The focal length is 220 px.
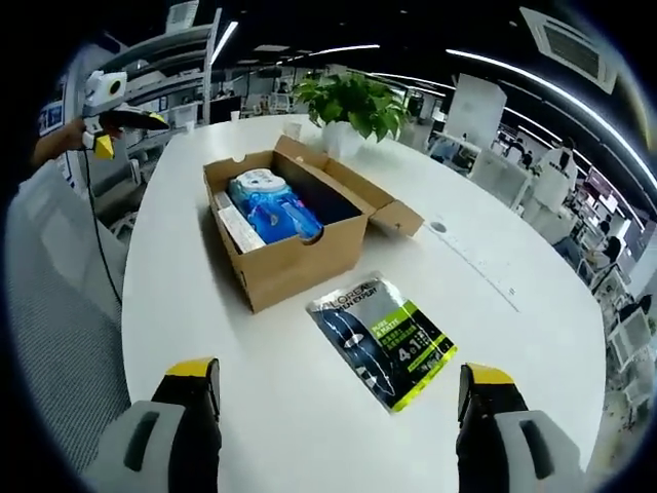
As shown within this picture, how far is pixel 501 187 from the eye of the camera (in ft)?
4.120

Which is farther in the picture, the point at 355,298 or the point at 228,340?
the point at 355,298

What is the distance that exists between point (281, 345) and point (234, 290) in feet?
0.320

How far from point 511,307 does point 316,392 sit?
0.360 metres

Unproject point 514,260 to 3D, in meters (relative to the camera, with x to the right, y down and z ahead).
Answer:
(0.440, -0.008, 0.413)

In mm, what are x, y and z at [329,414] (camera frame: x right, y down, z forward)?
(-9, 143, 170)

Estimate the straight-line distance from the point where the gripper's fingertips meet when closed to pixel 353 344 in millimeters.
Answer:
105

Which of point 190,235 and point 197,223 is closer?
point 190,235

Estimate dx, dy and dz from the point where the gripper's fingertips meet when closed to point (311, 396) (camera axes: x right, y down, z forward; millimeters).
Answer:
(-38, 74, 53)

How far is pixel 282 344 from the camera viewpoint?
0.216 m

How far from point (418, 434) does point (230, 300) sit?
0.862 ft

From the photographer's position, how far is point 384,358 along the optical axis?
0.218m

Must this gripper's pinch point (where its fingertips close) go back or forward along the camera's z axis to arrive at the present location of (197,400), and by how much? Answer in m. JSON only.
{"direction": "back", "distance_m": 0.069}

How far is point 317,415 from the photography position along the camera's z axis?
168 millimetres

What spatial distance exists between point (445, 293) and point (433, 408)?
0.575 feet

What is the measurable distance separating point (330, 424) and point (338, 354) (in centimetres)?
7.7

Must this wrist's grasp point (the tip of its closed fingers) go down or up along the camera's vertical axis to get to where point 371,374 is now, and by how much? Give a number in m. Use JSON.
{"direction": "down", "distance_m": 0.060}

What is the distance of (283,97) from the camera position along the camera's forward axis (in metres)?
4.376

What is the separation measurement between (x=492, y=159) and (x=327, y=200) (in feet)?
5.596

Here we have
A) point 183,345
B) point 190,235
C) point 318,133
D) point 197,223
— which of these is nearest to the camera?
point 183,345

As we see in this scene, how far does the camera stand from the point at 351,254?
281 mm

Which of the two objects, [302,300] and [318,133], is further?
[318,133]

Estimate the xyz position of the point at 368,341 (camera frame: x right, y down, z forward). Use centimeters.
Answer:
(3.3, 8.7, 23.2)

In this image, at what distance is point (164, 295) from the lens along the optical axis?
0.223 metres

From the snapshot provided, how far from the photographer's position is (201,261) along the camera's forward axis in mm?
275

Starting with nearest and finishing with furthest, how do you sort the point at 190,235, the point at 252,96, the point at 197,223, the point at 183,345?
the point at 183,345 → the point at 190,235 → the point at 197,223 → the point at 252,96

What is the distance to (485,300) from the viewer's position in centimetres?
30.3
